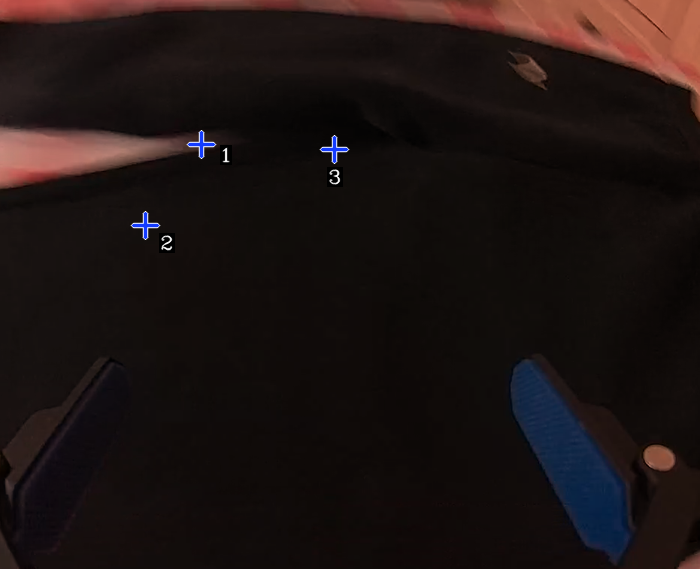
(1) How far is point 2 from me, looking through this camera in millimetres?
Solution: 235 millimeters.
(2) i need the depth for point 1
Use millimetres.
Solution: 272 millimeters.
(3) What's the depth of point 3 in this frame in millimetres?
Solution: 270 millimeters.
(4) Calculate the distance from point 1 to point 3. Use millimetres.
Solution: 84 millimeters.
